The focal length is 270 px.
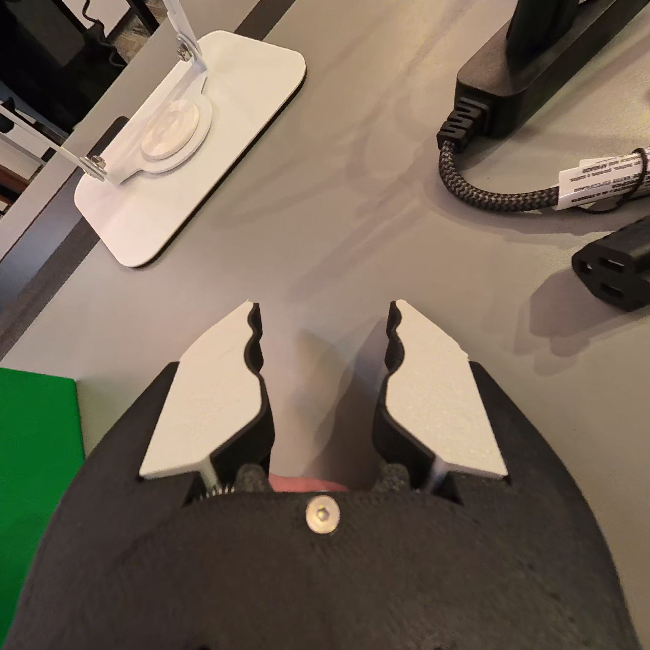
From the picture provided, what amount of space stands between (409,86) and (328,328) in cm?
17.4

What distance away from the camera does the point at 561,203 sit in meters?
0.125

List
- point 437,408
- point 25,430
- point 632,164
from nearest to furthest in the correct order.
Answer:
point 437,408 → point 632,164 → point 25,430

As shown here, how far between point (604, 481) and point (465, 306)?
0.085 meters

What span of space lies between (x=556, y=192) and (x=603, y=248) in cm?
3.7

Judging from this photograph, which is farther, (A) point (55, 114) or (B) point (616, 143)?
(A) point (55, 114)

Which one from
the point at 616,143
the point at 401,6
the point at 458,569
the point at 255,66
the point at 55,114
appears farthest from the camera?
the point at 55,114

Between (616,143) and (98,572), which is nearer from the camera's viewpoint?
(98,572)

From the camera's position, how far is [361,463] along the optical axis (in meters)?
0.134

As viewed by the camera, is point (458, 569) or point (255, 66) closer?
point (458, 569)

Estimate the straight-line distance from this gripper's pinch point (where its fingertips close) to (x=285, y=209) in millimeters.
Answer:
89

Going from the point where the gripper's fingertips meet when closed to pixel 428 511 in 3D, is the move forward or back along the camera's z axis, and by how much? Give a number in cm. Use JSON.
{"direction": "back", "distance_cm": 9.3}

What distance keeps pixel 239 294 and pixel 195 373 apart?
10.8 centimetres

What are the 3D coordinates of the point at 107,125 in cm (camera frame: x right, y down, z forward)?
(-24.2, -22.2, 30.3)

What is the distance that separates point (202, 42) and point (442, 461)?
0.411 metres

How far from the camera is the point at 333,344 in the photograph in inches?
6.08

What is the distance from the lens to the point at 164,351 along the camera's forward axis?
192 millimetres

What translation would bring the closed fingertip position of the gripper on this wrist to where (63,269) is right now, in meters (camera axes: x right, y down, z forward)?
(-0.246, -0.041, 0.114)

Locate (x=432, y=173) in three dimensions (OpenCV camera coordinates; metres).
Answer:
(0.064, -0.090, 0.162)

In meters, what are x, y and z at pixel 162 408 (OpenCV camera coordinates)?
(-0.044, 0.022, 0.073)

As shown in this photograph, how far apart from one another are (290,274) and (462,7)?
0.218 meters

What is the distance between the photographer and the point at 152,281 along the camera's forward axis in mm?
214

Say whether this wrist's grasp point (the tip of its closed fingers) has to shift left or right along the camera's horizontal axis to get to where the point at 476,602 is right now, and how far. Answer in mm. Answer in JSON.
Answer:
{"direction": "right", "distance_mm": 22}

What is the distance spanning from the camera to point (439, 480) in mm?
61

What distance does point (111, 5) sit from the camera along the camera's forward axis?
2.813m

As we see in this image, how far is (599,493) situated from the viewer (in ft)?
0.343

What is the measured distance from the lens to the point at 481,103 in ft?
0.462
